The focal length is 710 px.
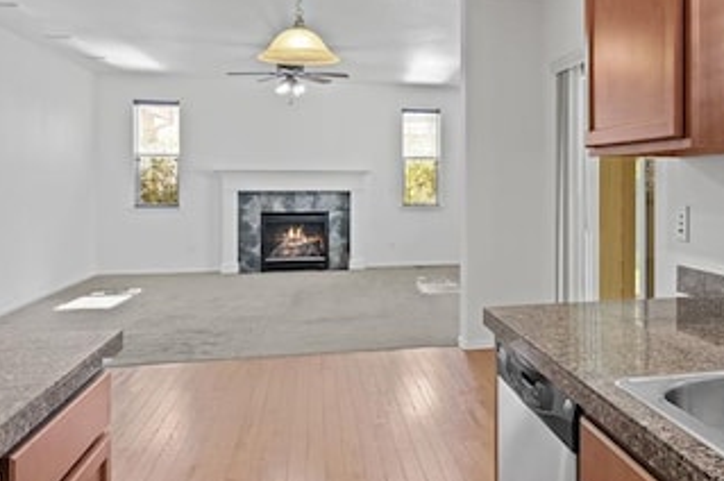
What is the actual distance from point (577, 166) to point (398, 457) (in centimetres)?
256

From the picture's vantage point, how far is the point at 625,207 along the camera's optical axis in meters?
4.27

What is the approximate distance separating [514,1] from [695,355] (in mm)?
4358

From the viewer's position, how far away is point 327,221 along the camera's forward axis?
10772 mm

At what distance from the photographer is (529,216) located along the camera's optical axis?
5378 millimetres

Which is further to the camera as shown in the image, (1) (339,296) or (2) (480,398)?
(1) (339,296)

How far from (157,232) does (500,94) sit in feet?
21.2

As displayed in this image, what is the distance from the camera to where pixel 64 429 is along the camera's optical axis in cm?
165

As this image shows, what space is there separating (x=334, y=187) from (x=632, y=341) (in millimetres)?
9147

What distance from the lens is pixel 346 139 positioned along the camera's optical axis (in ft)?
34.8

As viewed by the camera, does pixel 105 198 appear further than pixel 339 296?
Yes

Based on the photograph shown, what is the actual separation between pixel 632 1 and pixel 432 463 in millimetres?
2371

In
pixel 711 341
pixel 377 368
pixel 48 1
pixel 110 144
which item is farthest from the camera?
pixel 110 144

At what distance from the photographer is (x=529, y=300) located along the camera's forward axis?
5.38 metres

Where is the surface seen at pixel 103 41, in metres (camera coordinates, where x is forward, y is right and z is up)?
(7.91, -2.62, 2.09)

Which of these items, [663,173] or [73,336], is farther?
[663,173]

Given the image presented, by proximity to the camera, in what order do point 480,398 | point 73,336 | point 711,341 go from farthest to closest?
point 480,398 > point 73,336 > point 711,341

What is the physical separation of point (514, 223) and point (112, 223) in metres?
6.74

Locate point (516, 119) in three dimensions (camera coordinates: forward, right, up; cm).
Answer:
(535, 120, 94)

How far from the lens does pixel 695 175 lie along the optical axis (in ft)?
7.07

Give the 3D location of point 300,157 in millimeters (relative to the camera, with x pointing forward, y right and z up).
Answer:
(10622, -831, 1225)

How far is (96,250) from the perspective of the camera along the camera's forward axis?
10375mm

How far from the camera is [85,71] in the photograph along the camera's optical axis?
979 cm
